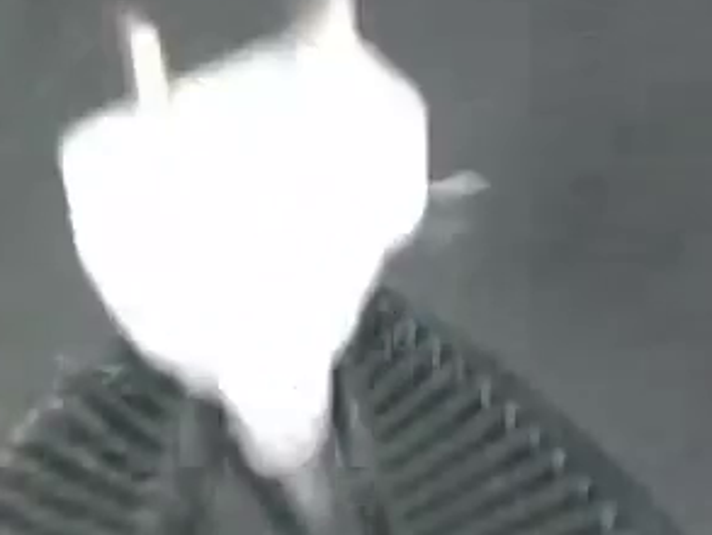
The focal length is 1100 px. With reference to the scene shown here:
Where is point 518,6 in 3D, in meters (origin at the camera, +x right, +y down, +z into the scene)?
(0.031, -0.049, 0.203)

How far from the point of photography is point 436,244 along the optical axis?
21.7cm

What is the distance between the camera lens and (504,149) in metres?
0.213

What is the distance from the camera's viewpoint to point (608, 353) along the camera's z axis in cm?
23.5

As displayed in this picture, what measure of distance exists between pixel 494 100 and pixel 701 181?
49 mm

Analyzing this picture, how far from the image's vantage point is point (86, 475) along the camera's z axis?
96 mm

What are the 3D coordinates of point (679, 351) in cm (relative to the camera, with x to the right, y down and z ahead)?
(6.9, 1.8, 23.8)

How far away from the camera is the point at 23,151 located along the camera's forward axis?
0.642ft

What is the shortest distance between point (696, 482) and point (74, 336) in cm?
13.9

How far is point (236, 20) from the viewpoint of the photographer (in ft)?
0.637

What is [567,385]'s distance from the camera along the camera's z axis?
0.775 feet

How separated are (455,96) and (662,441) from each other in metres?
0.093

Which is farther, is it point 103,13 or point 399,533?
point 103,13

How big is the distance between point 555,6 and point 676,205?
0.166 ft

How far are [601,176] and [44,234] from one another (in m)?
0.108

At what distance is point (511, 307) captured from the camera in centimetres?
22.7

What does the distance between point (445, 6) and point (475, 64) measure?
13 millimetres

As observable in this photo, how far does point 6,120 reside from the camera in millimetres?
193

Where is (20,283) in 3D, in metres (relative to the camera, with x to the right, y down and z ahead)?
(-0.062, 0.003, 0.205)
